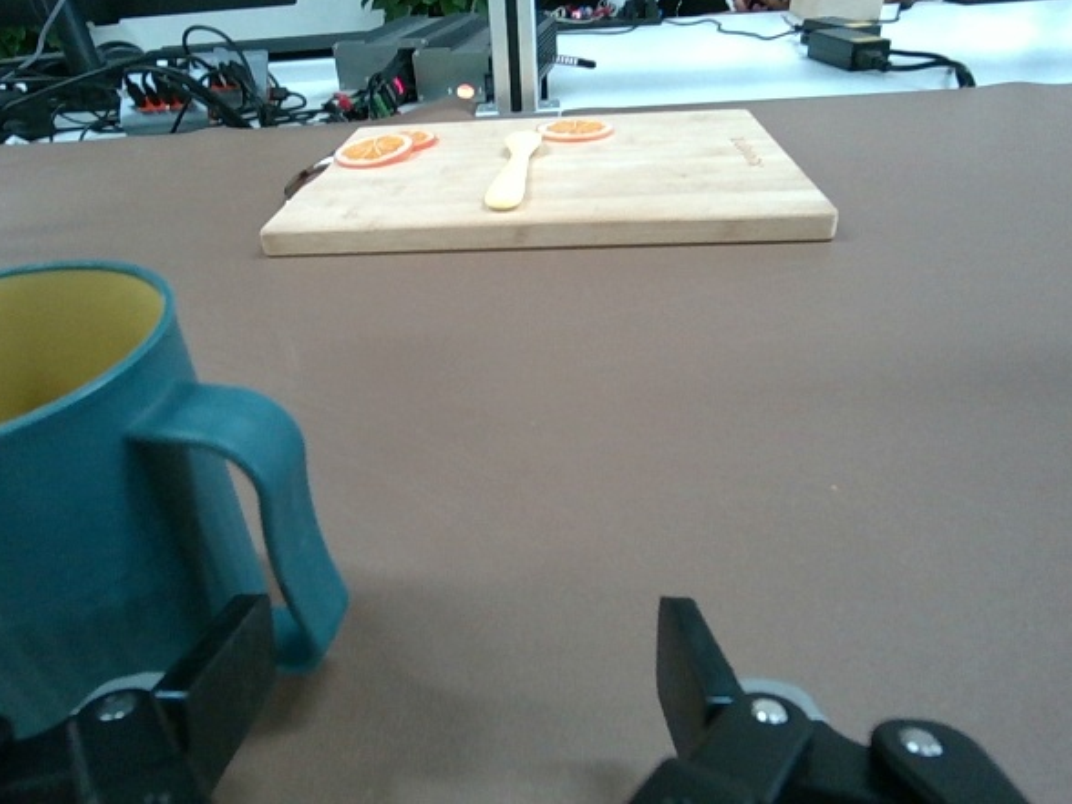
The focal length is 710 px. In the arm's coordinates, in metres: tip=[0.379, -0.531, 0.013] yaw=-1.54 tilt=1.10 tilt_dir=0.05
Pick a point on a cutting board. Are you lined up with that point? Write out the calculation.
Cutting board: pixel (675, 175)
Spot straight below the gripper: (473, 696)
Error right in the picture ≈ 0.119 m
Error up in the picture ≈ 0.338 m
Picture right, in the arm's axes = (cos(yaw), sin(yaw)) = (cos(-1.54), sin(-1.54)) = (0.031, -1.000)
Picture up, in the arm's axes = (-sin(yaw), cos(yaw)) = (1.000, 0.031)
Move = error right · picture right + error up · picture up = 0.119 · (0.031, -1.000) + 0.338 · (1.000, 0.031) = (0.342, -0.109) m
New position = tip + move = (0.379, -0.531) + (0.342, -0.109) = (0.721, -0.640) m
Distance to move = √(0.342² + (-0.109)²) = 0.359 m
Lined up (within 0.02 m)? 0.359 ≥ 0.02, so no
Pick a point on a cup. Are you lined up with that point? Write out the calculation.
Cup: pixel (88, 544)
Spot straight below the gripper: (473, 696)
Error right in the picture ≈ -0.067 m
Error up in the picture ≈ -0.009 m, ignoring height (the point only appears above the landing spot because of the viewpoint)
Picture right, in the arm's axes = (cos(yaw), sin(yaw)) = (cos(-1.54), sin(-1.54)) = (0.031, -1.000)
Picture up, in the arm's axes = (-sin(yaw), cos(yaw)) = (1.000, 0.031)
Move = error right · picture right + error up · picture up = -0.067 · (0.031, -1.000) + (-0.009) · (1.000, 0.031) = (-0.011, 0.067) m
New position = tip + move = (0.379, -0.531) + (-0.011, 0.067) = (0.368, -0.464) m
Distance to move = √((-0.011)² + 0.067²) = 0.068 m
Lined up (within 0.02 m)? 0.068 ≥ 0.02, so no
